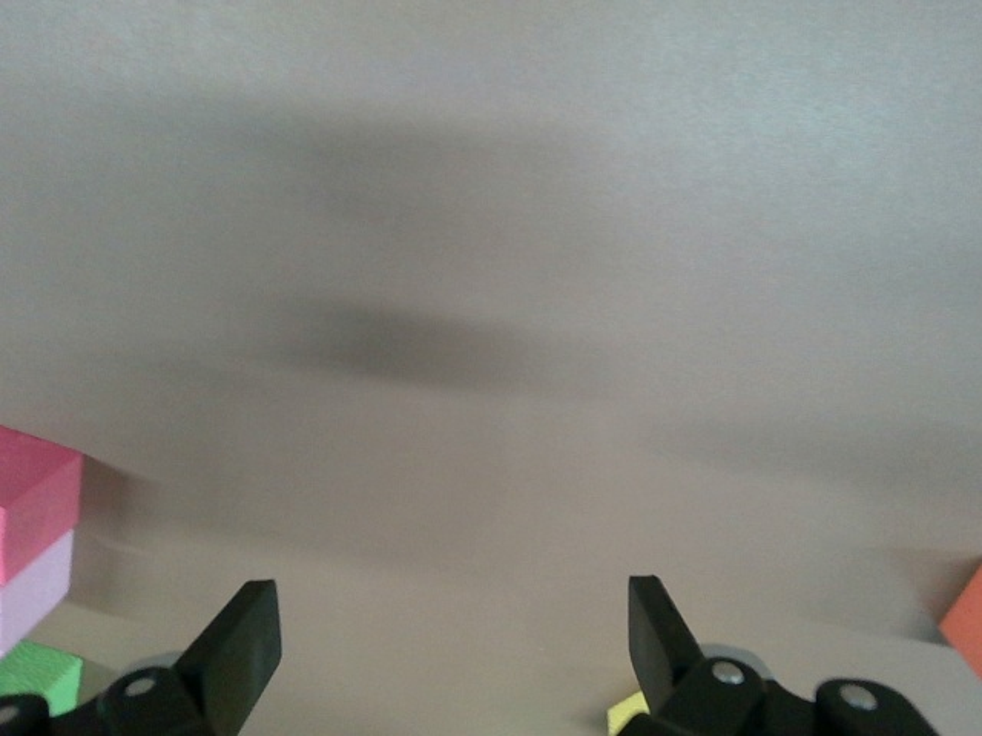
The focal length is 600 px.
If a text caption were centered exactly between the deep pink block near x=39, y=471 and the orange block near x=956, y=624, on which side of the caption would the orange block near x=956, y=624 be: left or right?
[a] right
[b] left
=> a
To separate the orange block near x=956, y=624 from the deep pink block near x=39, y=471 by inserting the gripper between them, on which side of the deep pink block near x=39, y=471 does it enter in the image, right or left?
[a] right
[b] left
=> a
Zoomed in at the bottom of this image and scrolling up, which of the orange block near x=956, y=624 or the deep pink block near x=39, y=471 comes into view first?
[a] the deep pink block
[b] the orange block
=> b
